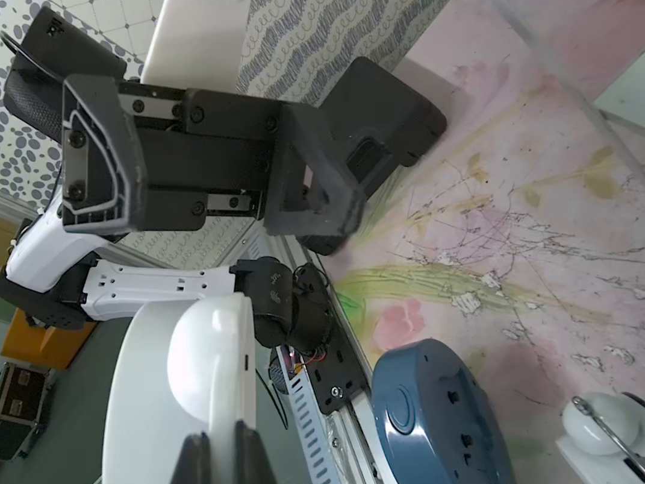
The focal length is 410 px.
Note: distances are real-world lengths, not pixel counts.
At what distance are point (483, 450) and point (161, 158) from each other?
1.076ft

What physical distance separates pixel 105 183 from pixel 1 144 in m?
0.590

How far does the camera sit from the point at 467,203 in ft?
1.632

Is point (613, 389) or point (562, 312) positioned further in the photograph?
point (562, 312)

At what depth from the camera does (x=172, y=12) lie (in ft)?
0.556

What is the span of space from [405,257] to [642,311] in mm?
209

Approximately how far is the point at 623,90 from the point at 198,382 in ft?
0.865

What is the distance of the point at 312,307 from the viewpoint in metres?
0.543

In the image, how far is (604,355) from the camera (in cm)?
37.4

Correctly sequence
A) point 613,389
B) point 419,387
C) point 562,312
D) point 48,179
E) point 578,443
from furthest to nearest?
point 48,179
point 562,312
point 613,389
point 419,387
point 578,443

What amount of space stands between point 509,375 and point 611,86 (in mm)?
237

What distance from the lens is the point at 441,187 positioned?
52.9cm

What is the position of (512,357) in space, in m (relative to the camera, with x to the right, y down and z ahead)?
(0.156, 0.093, 0.414)

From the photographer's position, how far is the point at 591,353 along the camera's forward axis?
0.380 meters

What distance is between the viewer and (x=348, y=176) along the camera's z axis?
170 mm

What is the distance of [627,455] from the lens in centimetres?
26.6

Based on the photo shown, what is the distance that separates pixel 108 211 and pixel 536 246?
1.311 feet

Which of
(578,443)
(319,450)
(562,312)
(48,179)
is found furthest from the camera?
(48,179)

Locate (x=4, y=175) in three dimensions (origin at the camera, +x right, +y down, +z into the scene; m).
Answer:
(-0.542, -0.107, 0.579)

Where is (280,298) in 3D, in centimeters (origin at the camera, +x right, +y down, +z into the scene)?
(-5.4, 6.2, 49.1)

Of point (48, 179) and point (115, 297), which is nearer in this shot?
point (115, 297)

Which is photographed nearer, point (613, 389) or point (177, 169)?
point (177, 169)

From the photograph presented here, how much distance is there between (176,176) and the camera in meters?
0.195
